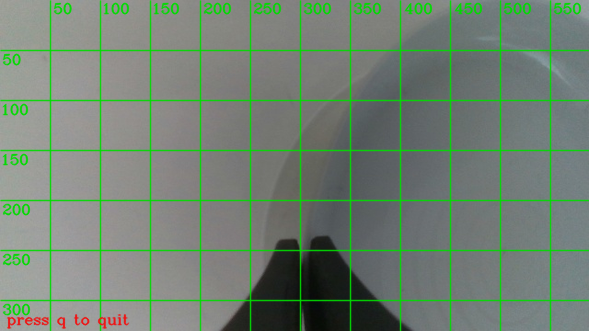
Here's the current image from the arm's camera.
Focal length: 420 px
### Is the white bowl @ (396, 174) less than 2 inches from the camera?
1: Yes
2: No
2: No

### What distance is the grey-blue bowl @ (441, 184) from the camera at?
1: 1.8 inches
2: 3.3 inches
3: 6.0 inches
3: 6.0 inches

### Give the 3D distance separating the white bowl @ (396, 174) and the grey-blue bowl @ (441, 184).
0.7 inches

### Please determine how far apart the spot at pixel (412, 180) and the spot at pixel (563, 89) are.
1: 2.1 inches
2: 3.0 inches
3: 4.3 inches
2: 3.0 inches

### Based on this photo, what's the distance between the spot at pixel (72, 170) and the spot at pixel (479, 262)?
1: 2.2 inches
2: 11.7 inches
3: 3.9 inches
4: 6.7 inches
4: 6.7 inches

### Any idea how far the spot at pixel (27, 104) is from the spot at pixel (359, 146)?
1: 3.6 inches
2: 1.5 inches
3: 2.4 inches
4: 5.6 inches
4: 5.6 inches

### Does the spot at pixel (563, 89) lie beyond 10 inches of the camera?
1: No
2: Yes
1: No

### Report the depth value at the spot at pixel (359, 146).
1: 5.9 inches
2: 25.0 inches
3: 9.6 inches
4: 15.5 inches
1: 5.9 inches

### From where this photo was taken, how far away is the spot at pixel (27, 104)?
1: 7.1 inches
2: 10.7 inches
1: 7.1 inches

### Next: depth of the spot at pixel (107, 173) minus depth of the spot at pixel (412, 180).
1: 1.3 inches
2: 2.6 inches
1: 1.3 inches

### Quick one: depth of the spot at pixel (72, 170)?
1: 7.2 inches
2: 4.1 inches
1: 7.2 inches

